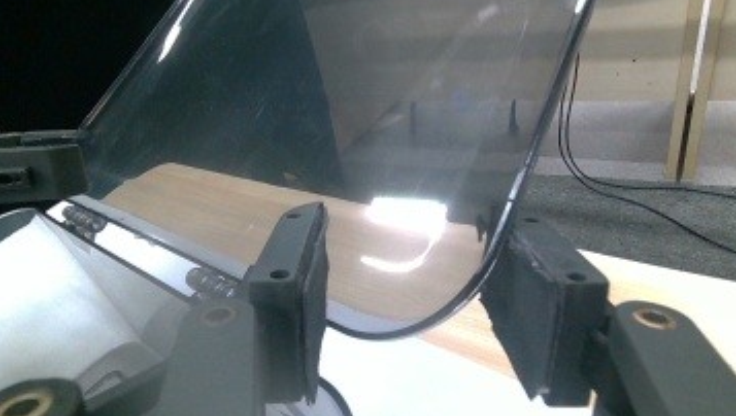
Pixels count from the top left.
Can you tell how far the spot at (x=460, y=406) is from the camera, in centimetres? 17.5
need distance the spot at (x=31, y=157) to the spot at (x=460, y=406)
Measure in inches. 8.2
